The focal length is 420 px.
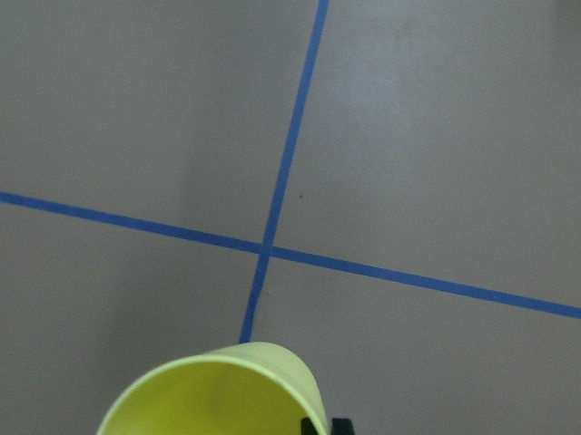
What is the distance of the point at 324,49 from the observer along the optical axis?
413 mm

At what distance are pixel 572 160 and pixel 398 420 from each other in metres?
0.300

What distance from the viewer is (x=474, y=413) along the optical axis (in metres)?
0.378

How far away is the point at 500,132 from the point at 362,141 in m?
0.137

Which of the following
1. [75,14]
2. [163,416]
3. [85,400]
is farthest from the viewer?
[75,14]

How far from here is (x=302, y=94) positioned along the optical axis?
40.6 cm

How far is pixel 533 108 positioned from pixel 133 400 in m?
0.433

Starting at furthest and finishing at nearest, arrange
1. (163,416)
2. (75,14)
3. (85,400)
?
(75,14) → (85,400) → (163,416)

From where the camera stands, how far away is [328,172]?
398 mm

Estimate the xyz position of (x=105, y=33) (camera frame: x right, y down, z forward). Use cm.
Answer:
(-17.9, -17.7, 40.4)

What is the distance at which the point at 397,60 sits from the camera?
1.360ft

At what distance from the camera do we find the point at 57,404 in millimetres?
362

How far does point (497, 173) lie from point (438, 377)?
201mm

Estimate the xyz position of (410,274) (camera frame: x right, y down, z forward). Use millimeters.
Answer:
(112, 54, 389)

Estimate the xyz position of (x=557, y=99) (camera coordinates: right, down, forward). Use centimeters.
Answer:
(26.7, -11.7, 41.7)

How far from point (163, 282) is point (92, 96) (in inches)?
7.45

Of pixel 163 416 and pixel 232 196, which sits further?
pixel 232 196

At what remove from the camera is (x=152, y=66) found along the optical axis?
1.320ft

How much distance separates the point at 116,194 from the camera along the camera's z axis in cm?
38.7

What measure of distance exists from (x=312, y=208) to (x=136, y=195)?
0.164 m

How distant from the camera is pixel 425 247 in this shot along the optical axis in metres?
0.394

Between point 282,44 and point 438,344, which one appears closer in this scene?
point 438,344
